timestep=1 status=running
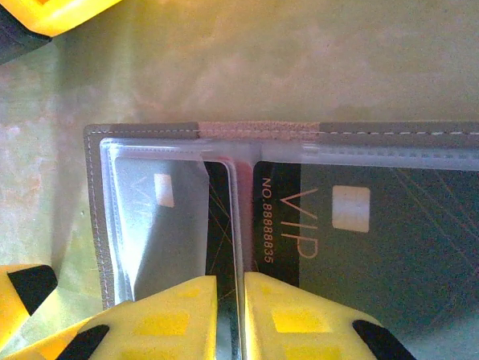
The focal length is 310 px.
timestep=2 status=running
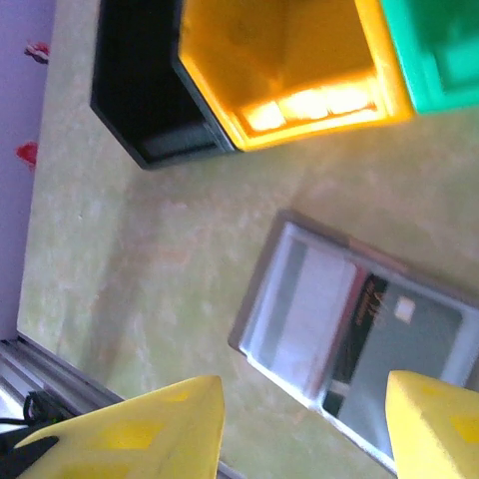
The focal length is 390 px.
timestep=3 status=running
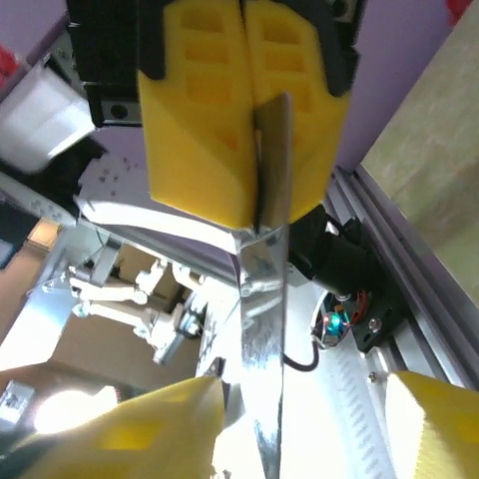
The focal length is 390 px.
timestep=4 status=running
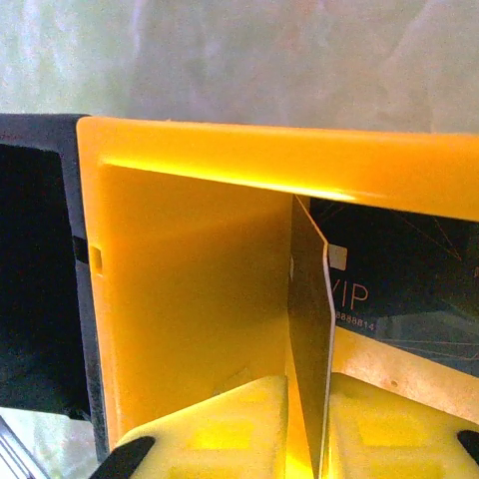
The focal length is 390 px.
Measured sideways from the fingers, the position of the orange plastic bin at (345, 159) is 0.5 cm right.
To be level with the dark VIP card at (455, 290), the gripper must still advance 3.2 cm.
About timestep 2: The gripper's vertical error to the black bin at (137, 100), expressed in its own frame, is 4.4 cm up.
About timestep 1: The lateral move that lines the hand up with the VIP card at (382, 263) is 4.0 cm right.
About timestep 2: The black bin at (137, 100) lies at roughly 31.3 cm from the camera.
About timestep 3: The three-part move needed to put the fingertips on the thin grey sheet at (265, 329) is 0.9 cm left, 1.4 cm up and 0.6 cm forward.
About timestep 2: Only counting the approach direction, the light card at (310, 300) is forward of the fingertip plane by 12.9 cm.
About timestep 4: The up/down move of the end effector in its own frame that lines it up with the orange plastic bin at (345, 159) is 6.0 cm up.
